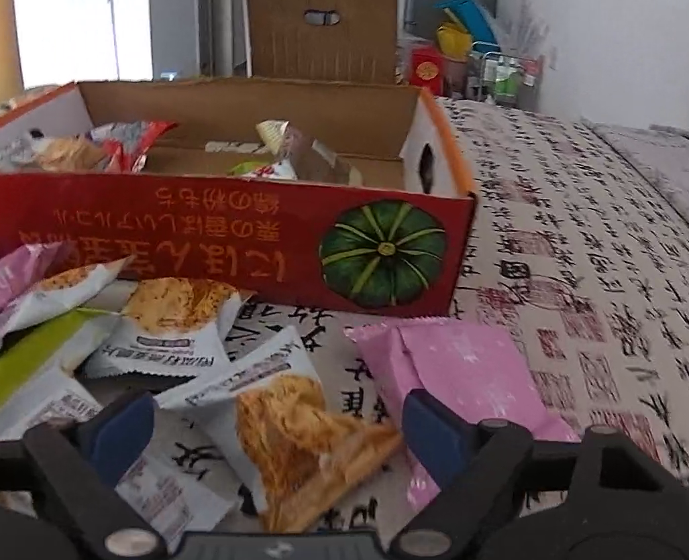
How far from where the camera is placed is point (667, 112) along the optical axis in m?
0.92

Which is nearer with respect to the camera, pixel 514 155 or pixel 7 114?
pixel 7 114

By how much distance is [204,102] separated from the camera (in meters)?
0.41

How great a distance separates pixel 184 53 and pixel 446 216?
3312 millimetres

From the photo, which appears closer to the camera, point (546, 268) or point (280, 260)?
point (280, 260)

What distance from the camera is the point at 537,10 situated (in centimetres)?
185.3

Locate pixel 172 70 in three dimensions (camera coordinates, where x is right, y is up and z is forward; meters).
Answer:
(-1.057, 1.335, 2.823)

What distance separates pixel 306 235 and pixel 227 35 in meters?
4.00

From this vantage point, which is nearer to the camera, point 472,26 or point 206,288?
point 206,288

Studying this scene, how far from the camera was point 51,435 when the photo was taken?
75mm

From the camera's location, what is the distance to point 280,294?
0.809 feet

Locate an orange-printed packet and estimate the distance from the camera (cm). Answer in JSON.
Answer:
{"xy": [293, 432], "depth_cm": 15.0}

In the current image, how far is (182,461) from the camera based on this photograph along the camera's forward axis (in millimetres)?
169

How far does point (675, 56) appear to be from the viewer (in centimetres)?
86.1

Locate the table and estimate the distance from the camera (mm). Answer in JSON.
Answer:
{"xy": [615, 332], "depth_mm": 256}

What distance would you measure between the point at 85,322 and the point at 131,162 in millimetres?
218

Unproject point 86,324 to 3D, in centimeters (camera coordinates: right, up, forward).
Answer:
(-10.1, -1.8, 17.8)

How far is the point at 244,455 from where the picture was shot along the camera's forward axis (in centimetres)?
16.0

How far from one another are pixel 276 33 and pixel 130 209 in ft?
3.43
